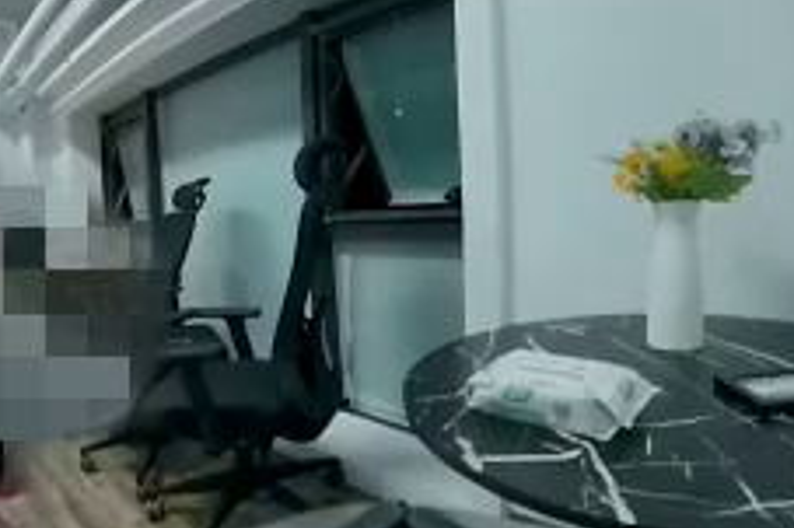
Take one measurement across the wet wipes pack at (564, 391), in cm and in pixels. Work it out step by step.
True size ≈ 18.5 cm
Endpoints: (477, 371), (637, 409)
Size in pixels = √((637 - 477)² + (409 - 371)²) = 164 px
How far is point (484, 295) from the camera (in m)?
1.359
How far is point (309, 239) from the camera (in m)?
1.338
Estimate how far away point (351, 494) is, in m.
1.771
